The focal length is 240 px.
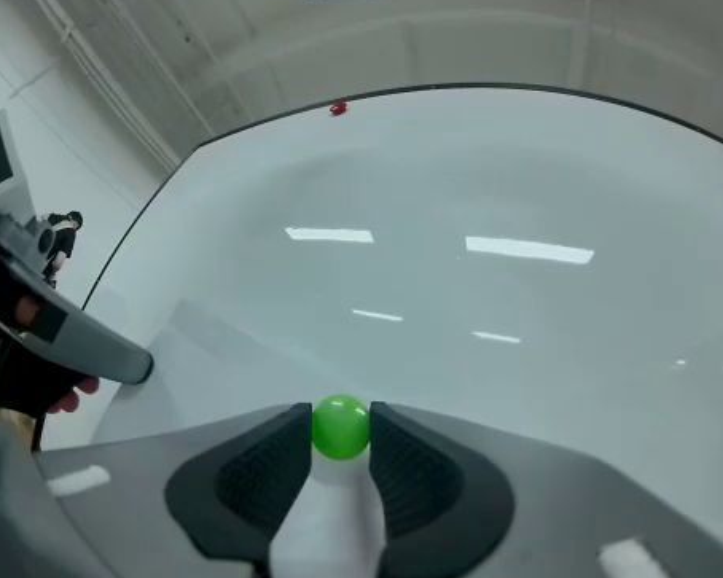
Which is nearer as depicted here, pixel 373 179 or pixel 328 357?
pixel 328 357

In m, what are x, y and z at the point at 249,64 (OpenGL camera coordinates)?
(-1.168, 2.438, -1.843)

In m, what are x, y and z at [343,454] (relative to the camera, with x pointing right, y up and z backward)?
(-0.008, -0.083, -0.107)

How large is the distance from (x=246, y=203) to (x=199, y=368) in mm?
205

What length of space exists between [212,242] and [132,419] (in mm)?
219

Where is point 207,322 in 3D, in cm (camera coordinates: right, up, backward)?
(-14.2, -3.2, -19.8)

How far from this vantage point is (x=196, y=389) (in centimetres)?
16.7

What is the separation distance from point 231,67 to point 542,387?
3446mm

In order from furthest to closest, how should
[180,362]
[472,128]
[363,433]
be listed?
[472,128], [180,362], [363,433]

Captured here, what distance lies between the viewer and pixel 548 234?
0.491 ft

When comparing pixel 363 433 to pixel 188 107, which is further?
pixel 188 107

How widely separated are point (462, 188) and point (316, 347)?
17.4 centimetres

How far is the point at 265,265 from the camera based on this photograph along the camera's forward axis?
21.0 cm

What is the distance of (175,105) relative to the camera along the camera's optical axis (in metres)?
1.972

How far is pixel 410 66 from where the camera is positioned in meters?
1.702

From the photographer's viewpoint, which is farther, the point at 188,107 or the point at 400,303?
the point at 188,107

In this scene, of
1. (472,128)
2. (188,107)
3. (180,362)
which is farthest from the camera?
(188,107)

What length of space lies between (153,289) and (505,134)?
0.462 m

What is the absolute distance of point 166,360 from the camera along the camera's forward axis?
0.191 meters

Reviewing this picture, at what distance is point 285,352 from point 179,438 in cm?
10.6

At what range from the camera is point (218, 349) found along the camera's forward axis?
180mm

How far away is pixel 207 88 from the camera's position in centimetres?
209.4

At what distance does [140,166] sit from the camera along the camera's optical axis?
2.004 meters
